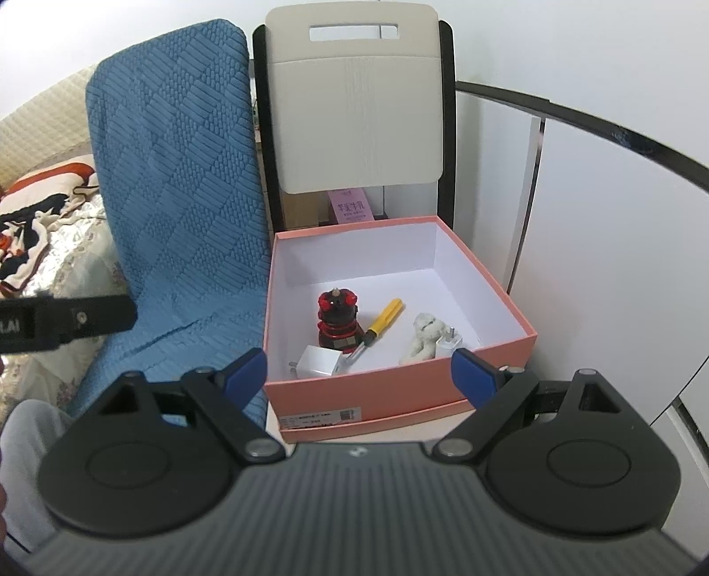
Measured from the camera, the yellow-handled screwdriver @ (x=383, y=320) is 53.7 cm away.
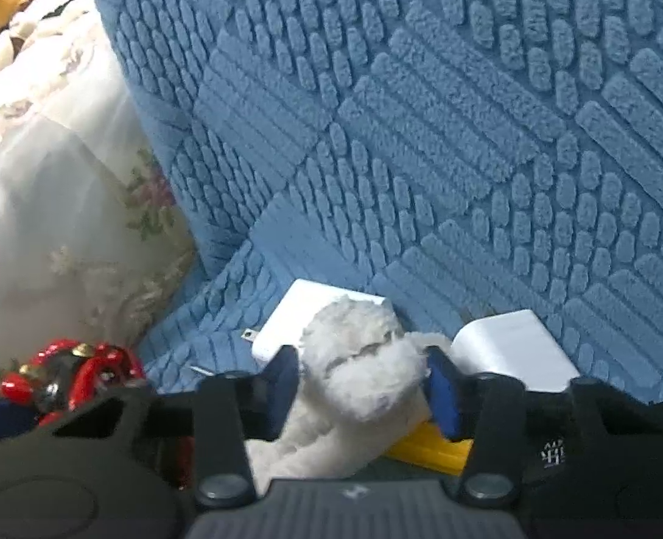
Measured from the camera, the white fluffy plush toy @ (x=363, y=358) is 12.3 cm away.
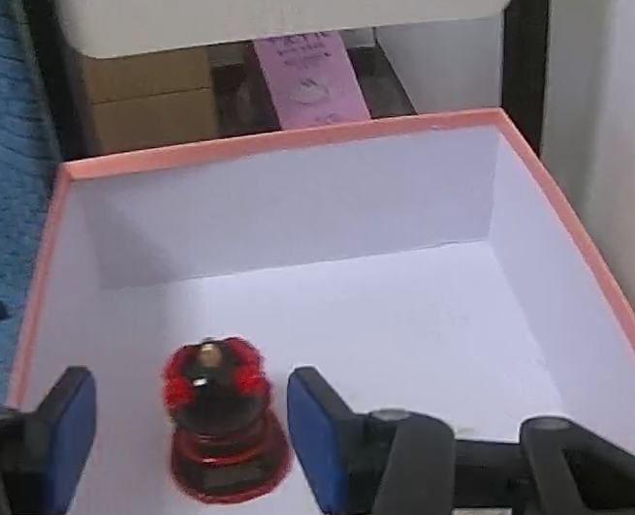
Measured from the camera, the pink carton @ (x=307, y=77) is 115.9 cm away.
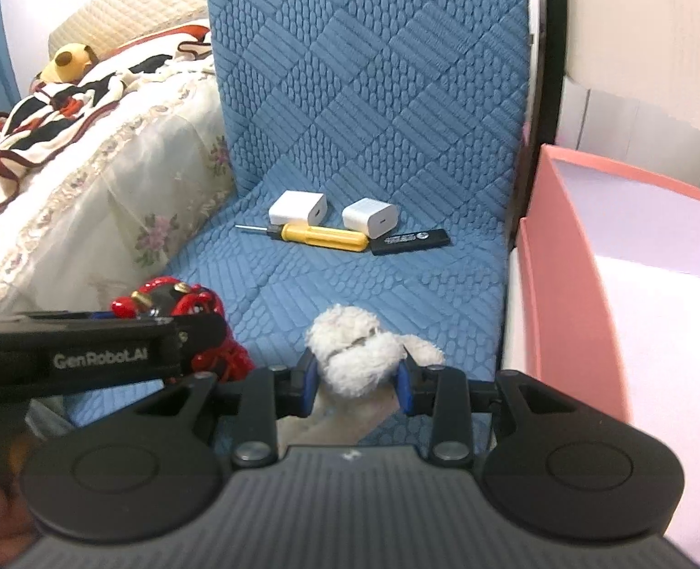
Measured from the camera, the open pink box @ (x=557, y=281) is 19.6 cm away.
